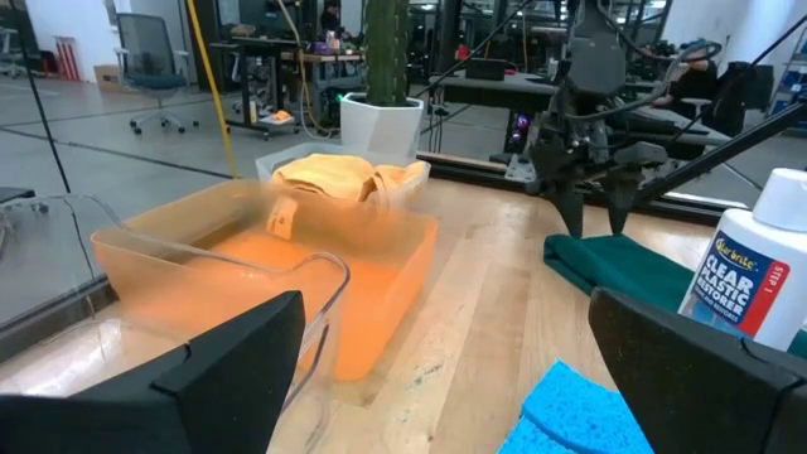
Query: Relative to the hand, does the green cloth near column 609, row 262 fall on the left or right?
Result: right
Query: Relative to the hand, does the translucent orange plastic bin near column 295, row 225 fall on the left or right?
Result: left
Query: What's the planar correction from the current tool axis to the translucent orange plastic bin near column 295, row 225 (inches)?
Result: left by 5.5 in and down by 3.9 in
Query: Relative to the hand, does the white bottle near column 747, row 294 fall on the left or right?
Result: right
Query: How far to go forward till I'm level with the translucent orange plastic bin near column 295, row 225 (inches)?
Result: 13.8 in
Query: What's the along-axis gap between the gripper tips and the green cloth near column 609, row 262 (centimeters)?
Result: 34.1 cm
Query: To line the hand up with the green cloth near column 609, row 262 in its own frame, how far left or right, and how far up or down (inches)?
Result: right by 8.9 in and down by 5.6 in
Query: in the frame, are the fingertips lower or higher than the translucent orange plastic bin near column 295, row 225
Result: lower
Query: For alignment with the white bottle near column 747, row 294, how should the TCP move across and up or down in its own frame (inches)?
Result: right by 7.4 in and down by 2.4 in
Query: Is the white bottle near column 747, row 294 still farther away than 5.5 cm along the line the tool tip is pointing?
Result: yes
